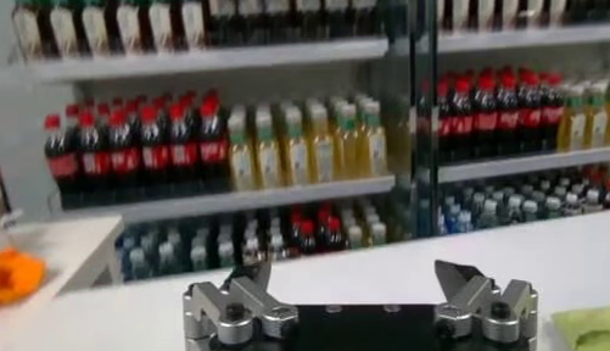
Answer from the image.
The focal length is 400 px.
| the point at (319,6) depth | 100.0 centimeters |
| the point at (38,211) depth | 104.9 centimeters |
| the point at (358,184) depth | 107.1 centimeters |
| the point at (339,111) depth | 106.7 centimeters |
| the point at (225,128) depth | 104.6 centimeters |
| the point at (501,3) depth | 104.7 centimeters |
